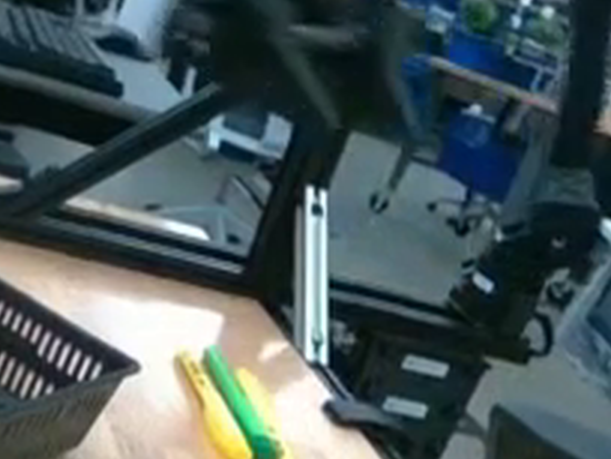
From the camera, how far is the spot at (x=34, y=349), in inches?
It's about 19.2 in away.

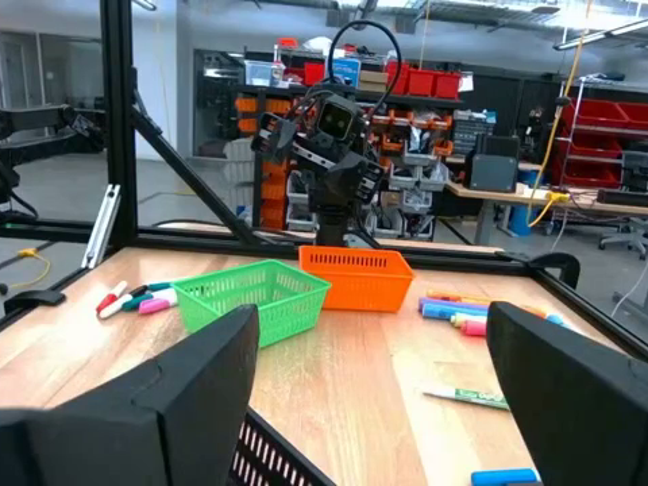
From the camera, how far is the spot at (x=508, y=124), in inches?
It's about 162.4 in away.

